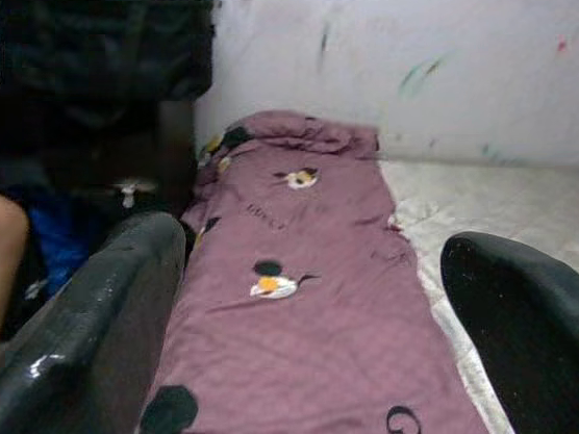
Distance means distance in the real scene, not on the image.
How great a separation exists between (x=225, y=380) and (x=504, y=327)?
0.550 metres

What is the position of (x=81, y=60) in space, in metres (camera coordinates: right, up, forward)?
(-0.443, 0.333, 0.901)

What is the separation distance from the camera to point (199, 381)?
22.60 inches

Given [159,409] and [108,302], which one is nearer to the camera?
[108,302]

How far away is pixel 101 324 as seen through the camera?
6.0cm

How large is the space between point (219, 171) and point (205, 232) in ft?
1.332

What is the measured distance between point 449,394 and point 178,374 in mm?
368

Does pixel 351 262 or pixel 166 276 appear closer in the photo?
pixel 166 276

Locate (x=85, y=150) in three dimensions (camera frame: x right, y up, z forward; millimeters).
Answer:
(-499, 163, 1036)

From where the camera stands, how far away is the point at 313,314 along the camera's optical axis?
0.692 meters

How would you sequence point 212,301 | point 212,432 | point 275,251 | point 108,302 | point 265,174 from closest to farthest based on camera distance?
point 108,302 < point 212,432 < point 212,301 < point 275,251 < point 265,174

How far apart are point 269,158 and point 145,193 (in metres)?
0.375

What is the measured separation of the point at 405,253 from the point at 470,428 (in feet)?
1.347

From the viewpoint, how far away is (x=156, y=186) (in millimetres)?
1115

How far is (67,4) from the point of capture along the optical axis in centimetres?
86.4

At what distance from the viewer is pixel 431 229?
1019 mm

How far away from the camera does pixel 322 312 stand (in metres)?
0.698

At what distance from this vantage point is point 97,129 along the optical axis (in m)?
1.007

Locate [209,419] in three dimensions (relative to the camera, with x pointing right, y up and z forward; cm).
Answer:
(-9.7, -24.7, 51.3)

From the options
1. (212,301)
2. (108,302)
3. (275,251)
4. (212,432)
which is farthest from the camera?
(275,251)

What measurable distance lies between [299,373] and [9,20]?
2.972 feet

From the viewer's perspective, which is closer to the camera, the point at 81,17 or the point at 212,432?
the point at 212,432

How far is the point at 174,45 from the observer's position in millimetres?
925
